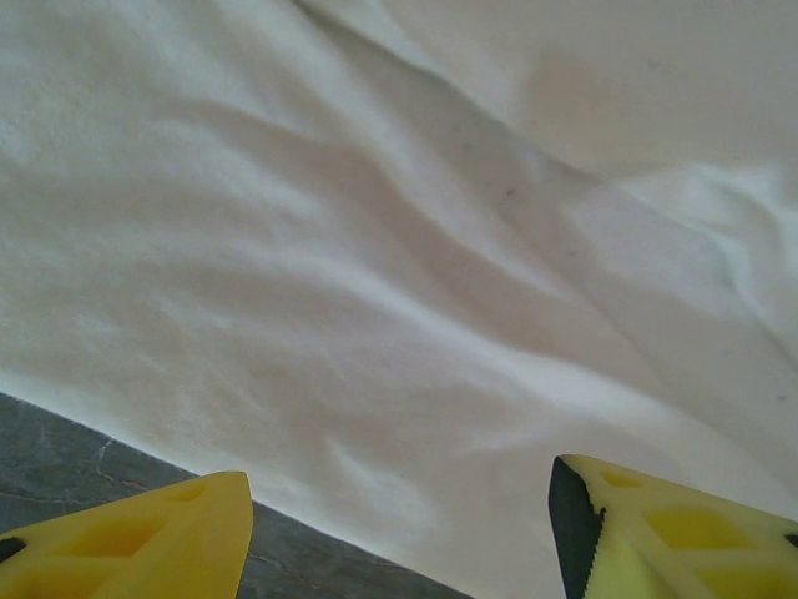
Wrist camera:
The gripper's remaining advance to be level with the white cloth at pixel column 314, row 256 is 0.05 m.
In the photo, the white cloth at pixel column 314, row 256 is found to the left of the gripper.
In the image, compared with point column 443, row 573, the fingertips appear higher.
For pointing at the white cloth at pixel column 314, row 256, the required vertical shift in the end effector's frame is up.
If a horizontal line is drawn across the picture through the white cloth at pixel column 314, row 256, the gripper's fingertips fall below it.
